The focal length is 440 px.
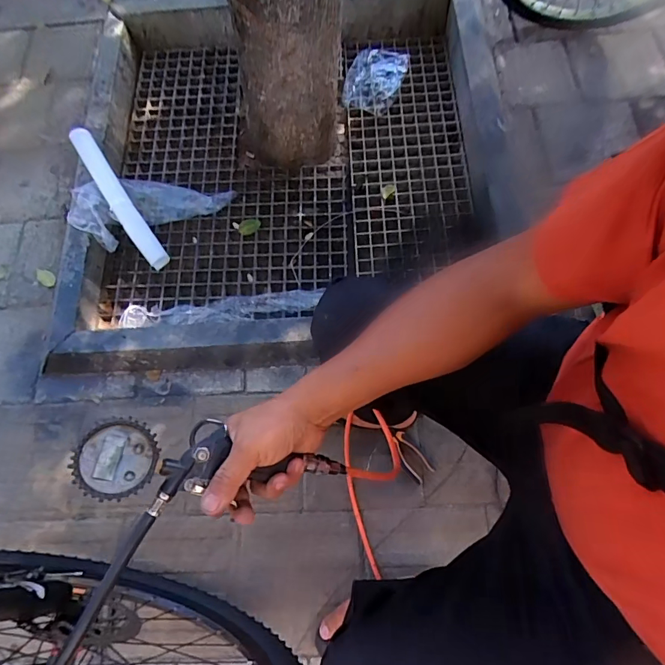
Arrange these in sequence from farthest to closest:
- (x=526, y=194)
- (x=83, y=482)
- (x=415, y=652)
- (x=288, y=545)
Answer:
(x=526, y=194)
(x=288, y=545)
(x=415, y=652)
(x=83, y=482)

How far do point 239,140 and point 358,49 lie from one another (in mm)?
425

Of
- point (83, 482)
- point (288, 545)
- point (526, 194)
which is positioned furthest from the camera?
point (526, 194)

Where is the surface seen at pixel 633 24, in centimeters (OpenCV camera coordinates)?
(80.7, -82.6, 117.5)

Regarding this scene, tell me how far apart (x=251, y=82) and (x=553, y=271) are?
0.82 metres

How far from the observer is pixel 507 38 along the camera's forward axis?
1.25m

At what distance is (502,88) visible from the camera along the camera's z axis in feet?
3.89

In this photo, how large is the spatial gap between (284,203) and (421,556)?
0.89 m

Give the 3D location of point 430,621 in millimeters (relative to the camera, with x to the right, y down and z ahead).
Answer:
(100, 294, 446)

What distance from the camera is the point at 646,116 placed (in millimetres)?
1144

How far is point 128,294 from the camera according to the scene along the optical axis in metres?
1.11

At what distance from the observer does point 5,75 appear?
1.28m

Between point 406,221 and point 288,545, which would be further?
point 406,221

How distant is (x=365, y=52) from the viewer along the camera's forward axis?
48.12 inches

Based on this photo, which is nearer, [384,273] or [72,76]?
[384,273]

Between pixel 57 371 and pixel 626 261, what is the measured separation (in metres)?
1.10

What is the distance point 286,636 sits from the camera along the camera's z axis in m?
0.82

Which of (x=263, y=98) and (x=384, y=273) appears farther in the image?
(x=384, y=273)

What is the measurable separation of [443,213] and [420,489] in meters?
0.68

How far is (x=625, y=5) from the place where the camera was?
3.704 feet

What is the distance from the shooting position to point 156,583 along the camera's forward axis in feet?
2.74

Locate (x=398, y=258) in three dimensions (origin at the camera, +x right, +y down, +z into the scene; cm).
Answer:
(16.9, -18.8, 111.8)

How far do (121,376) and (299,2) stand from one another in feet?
2.73
